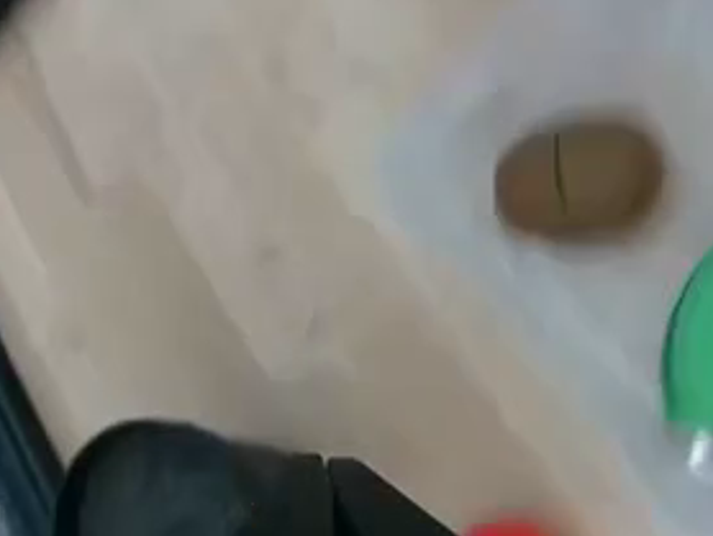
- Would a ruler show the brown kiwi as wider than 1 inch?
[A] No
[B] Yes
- [B] Yes
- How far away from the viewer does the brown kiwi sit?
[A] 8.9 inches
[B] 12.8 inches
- [B] 12.8 inches
